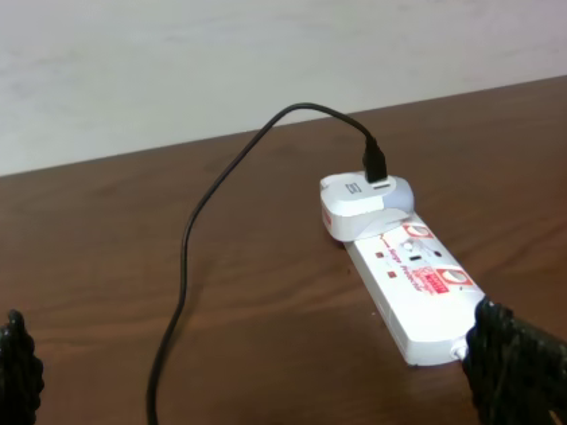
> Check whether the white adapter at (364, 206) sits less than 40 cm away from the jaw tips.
Yes
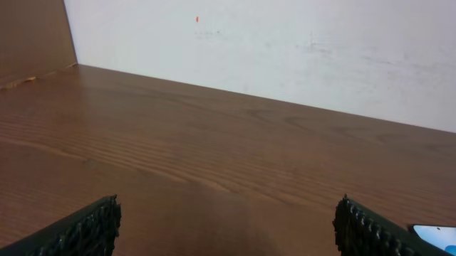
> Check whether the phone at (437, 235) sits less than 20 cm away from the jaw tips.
No
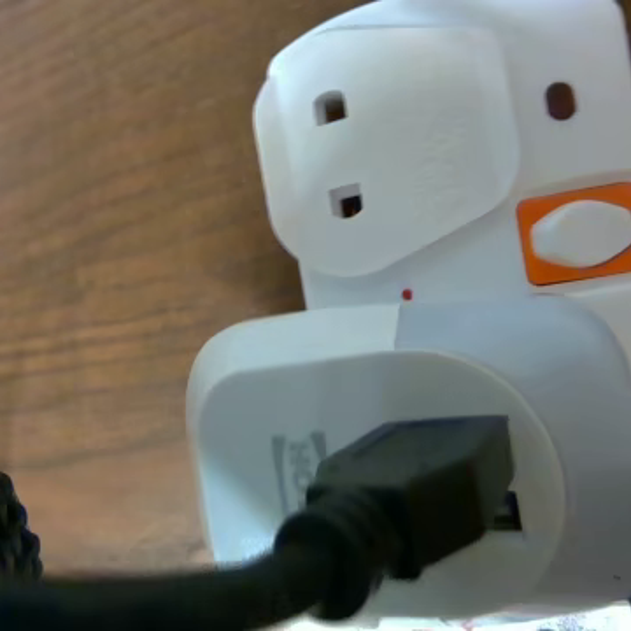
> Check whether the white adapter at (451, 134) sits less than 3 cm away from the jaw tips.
No
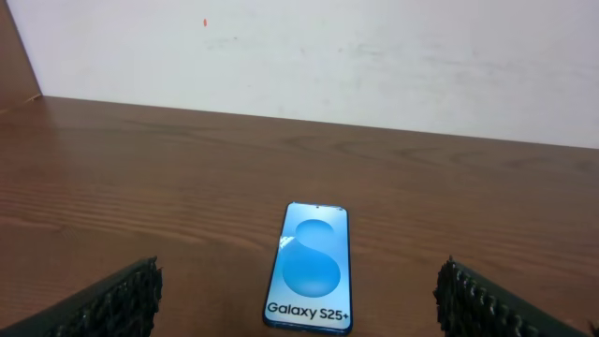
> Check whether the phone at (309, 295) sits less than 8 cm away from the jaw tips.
No
